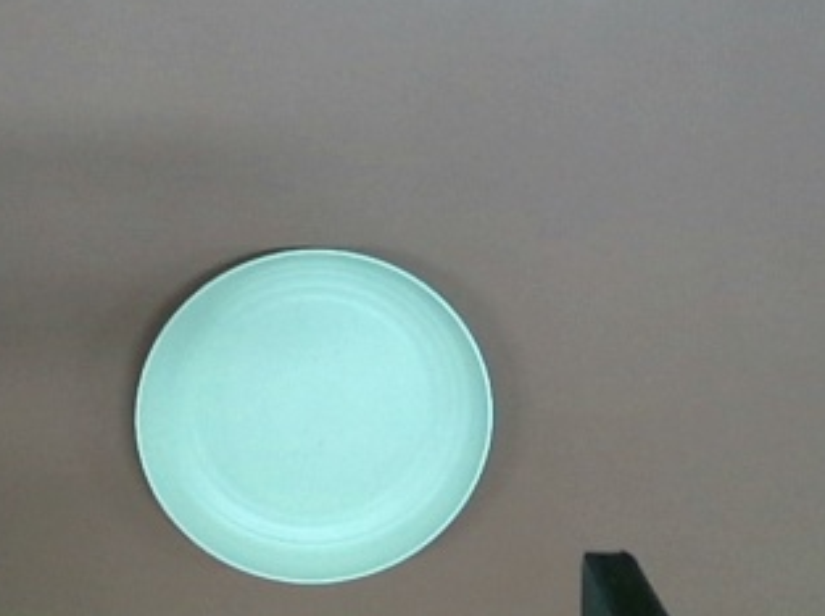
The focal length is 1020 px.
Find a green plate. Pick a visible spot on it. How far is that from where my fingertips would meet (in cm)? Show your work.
Where the fingertips would meet: pixel (282, 572), depth ≈ 16.4 cm
Green plate: pixel (314, 414), depth ≈ 65.8 cm
Ahead = object depth - fingertip depth = 65.8 - 16.4 = 49.4 cm
Right of the fingertips ≈ -1.1 cm
Down from the fingertips ≈ 7.8 cm
Distance = sqrt(ahead^2 + right^2 + down^2) = sqrt(49.4^2 + (-1.1)^2 + 7.8^2) = 50.0 cm
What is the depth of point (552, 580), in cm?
69.8
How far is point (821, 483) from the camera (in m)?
0.691
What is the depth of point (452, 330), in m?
0.646
